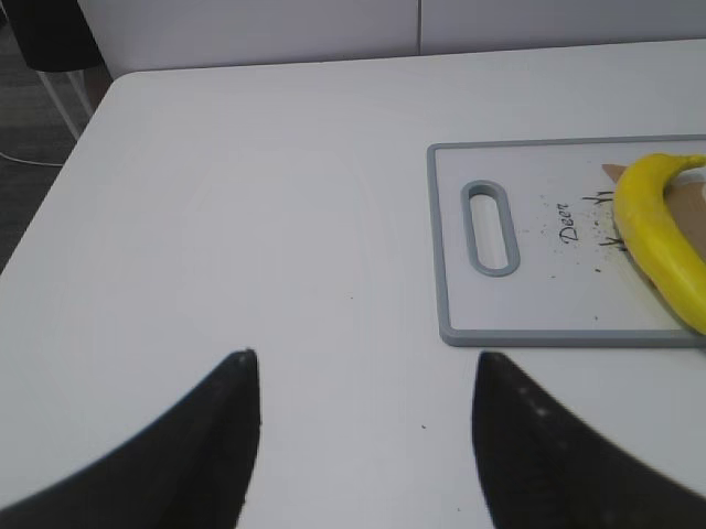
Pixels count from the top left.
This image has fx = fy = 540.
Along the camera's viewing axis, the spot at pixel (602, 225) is 18 inches out.
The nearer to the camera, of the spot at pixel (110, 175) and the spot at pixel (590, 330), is the spot at pixel (590, 330).
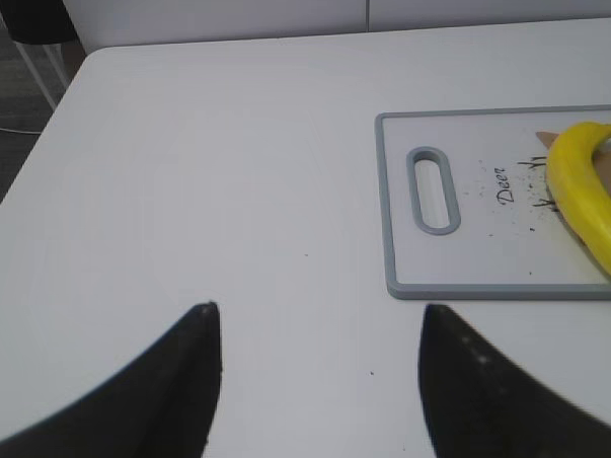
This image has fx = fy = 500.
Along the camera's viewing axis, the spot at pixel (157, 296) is 16 inches out.
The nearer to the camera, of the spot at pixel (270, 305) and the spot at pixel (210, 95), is the spot at pixel (270, 305).
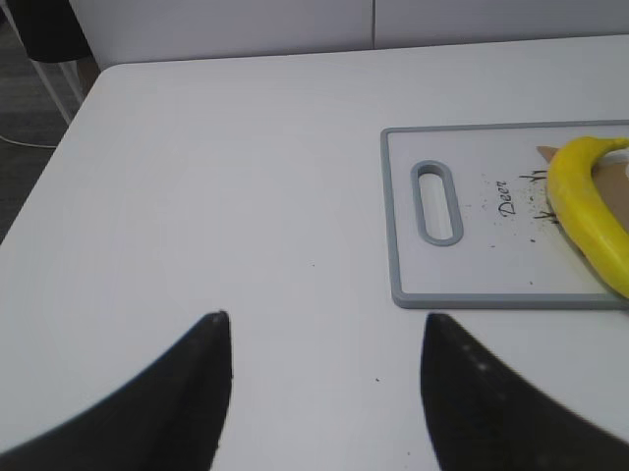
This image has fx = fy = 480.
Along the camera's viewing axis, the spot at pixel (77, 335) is 16 inches out.
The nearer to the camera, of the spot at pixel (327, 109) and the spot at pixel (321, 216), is the spot at pixel (321, 216).
